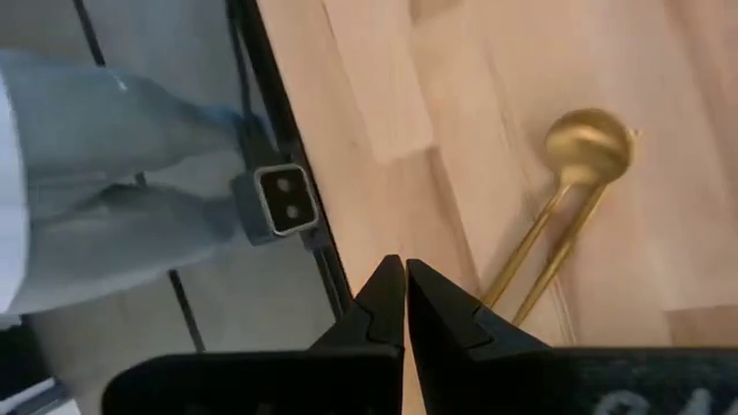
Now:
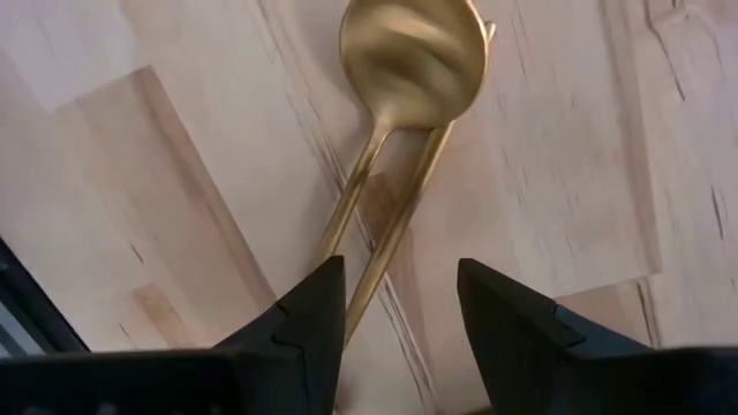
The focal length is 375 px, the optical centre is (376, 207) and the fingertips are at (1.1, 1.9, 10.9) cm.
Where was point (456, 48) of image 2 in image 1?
[615, 149]
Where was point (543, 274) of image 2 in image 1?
[675, 289]
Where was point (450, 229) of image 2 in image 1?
[604, 252]
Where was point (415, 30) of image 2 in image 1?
[591, 137]
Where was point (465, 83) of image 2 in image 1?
[618, 164]
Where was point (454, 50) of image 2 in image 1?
[614, 149]
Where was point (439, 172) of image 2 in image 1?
[598, 214]
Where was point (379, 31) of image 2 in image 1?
[572, 138]
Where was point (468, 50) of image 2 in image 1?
[622, 149]
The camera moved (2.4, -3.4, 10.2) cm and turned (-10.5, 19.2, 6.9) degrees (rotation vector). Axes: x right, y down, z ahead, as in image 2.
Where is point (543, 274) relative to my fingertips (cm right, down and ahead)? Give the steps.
Match in image 1: (675, 289)
Lens distortion: small
Without the rotation = (675, 289) rotated by (10.5, -19.2, -6.9) degrees = (508, 188)
Disparity in y = 188 - 274 = -86 px
Pixels from centre = 188 - 207 = -19 px
Depth = (focal length × move down - pixels from centre × move ahead) / disparity = (375 × (-3.4) - (-19) × 10.2) / (-86) = (-1275 - (-193.8)) / (-86) = -1081.2 / (-86) = 12.6 cm
Right of the camera = (x - centre x) × depth / focal length = (543 - 376) × 12.6 / 375 = 5.6 cm
Down from the camera = (y - centre y) × depth / focal length = (274 - 207) × 12.6 / 375 = 2.3 cm
From the fingertips = (right, down, depth) - fingertips = (5.6, 2.3, 12.6) - (1.1, 1.9, 10.9) = (4.5, 0.4, 1.7) cm
Between the fingers? no
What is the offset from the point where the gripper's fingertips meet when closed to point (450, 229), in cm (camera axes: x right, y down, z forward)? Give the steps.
Match in image 1: (604, 252)
Lens distortion: small
Without the rotation = (604, 252) rotated by (10.5, -19.2, -6.9) degrees = (456, 164)
Disparity in y = 164 - 229 = -65 px
Pixels from centre = 164 - 207 = -43 px
Depth = (focal length × move down - pixels from centre × move ahead) / disparity = (375 × (-3.4) - (-43) × 10.2) / (-65) = (-1275 - (-438.6)) / (-65) = -836.4 / (-65) = 12.9 cm
Right of the camera = (x - centre x) × depth / focal length = (450 - 376) × 12.9 / 375 = 2.5 cm
Down from the camera = (y - centre y) × depth / focal length = (229 - 207) × 12.9 / 375 = 0.8 cm
From the fingertips = (right, down, depth) - fingertips = (2.5, 0.8, 12.9) - (1.1, 1.9, 10.9) = (1.4, -1.1, 2.0) cm
Between the fingers? no
